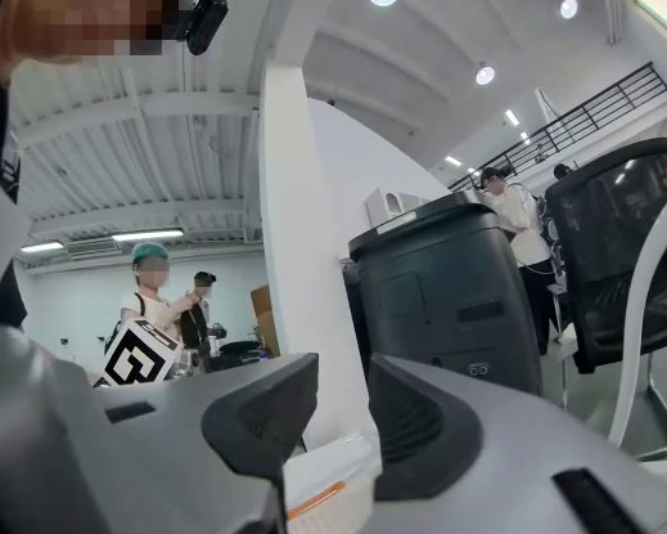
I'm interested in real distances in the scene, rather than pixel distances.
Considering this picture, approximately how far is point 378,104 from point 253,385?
233.35 inches

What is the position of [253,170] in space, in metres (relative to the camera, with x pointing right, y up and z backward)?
(-0.913, 1.077, -1.979)

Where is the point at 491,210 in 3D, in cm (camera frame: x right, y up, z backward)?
(44.4, 15.8, -43.3)

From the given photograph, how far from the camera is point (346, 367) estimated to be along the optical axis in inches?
24.41

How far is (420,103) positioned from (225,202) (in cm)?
536.7

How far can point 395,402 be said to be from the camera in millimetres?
81

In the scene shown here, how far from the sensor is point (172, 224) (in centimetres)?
261.6

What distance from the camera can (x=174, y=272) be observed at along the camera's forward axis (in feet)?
11.303

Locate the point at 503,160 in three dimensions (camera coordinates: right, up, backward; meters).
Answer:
(4.422, 2.798, -3.593)

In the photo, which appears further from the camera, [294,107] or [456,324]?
[294,107]

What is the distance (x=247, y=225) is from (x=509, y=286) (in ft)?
11.780

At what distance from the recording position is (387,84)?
3467 millimetres

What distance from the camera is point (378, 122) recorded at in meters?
4.574

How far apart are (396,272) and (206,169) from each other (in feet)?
8.641

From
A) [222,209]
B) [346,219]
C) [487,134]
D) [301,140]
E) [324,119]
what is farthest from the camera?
[487,134]

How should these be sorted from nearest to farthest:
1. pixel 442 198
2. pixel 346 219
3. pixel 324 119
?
pixel 442 198 → pixel 346 219 → pixel 324 119

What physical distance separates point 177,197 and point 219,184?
708mm

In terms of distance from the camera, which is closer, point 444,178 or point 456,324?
point 456,324

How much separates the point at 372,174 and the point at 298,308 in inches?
90.01

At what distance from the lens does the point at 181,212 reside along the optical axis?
246.9 cm

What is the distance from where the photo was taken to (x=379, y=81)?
11.148ft

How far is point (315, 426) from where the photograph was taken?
0.524 metres

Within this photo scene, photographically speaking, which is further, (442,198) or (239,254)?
(239,254)
